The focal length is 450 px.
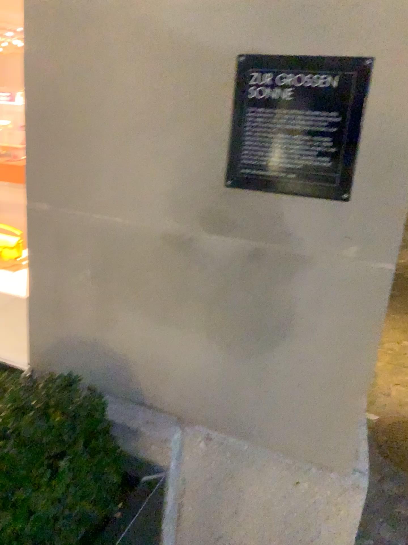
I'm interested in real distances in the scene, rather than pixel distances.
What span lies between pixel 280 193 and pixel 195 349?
459 millimetres

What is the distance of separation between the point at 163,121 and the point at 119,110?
13 centimetres

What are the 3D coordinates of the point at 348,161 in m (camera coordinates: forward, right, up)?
(0.94, 0.30, 0.22)

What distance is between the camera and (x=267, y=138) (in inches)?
39.1

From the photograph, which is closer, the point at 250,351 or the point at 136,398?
the point at 250,351

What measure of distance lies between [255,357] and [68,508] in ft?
1.73

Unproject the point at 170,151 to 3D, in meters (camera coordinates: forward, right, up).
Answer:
(1.09, -0.08, 0.28)

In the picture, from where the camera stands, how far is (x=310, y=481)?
1.12m

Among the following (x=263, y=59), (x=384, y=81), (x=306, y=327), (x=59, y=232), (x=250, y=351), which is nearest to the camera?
(x=384, y=81)

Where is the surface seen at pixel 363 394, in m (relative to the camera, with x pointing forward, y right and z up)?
(1.04, 0.37, -0.29)

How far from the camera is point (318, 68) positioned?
0.92 metres

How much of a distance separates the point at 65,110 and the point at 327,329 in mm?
849

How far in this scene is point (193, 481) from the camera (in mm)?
1240

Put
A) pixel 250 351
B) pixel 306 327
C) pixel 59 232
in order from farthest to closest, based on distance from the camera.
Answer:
pixel 59 232 > pixel 250 351 > pixel 306 327

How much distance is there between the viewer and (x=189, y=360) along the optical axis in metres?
1.20

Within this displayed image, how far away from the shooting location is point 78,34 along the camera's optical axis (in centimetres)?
111

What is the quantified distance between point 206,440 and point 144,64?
0.96m

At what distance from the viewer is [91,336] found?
1.29 m

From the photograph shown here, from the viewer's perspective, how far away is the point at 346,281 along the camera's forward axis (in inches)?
39.3

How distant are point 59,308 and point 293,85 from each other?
87 cm

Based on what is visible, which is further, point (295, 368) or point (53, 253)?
point (53, 253)

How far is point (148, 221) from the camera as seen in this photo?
1153 millimetres

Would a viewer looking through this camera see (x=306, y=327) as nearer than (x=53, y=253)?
Yes
